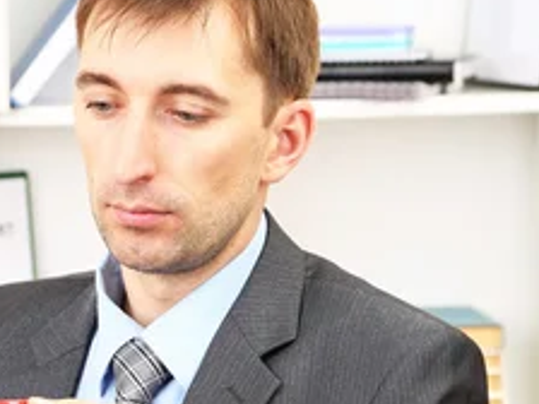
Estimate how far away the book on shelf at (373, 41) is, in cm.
302.7
